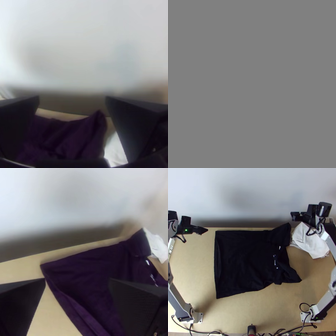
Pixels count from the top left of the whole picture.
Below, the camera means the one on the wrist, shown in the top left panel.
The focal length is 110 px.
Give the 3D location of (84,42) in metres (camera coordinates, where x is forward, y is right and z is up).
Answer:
(0.394, 0.002, 0.162)

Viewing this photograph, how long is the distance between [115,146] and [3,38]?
72.9cm

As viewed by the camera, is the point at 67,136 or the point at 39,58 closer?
the point at 67,136

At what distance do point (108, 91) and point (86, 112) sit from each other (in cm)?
28.3

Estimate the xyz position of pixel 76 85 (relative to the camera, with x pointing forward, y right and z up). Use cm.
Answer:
(57.8, -3.9, -0.8)

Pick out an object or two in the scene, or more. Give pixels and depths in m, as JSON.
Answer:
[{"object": "shirt", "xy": [63, 140], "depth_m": 0.309}]

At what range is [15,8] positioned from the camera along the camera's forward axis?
1.047 ft

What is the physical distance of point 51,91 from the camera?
674 millimetres

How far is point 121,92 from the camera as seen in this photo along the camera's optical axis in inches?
21.53

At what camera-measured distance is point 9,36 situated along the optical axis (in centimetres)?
43.6

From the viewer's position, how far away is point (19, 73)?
0.641 metres

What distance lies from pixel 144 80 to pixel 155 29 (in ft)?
0.808

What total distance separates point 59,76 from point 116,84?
295 mm

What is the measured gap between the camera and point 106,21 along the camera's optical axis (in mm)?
317

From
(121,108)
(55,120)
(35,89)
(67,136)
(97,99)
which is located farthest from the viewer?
(35,89)

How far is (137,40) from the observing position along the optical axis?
34.1cm

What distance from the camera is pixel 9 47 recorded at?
0.493 metres

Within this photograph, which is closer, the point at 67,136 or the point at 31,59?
the point at 67,136
